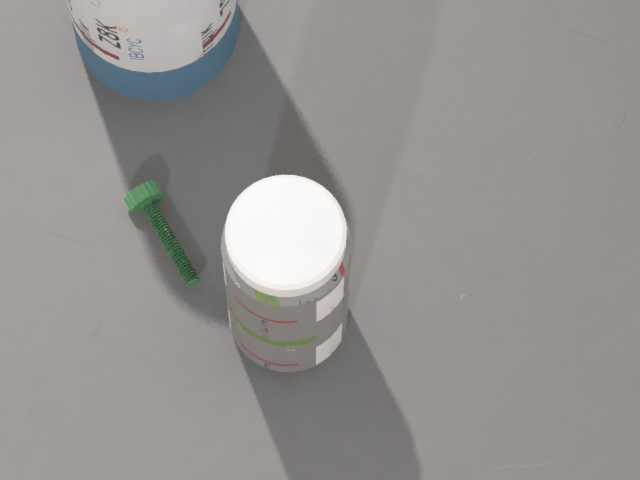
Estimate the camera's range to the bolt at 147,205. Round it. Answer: About 1.2m
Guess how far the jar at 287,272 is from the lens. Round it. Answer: About 1.1m
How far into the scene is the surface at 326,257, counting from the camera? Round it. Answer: About 1.1m
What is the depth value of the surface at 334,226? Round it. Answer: About 1.1m
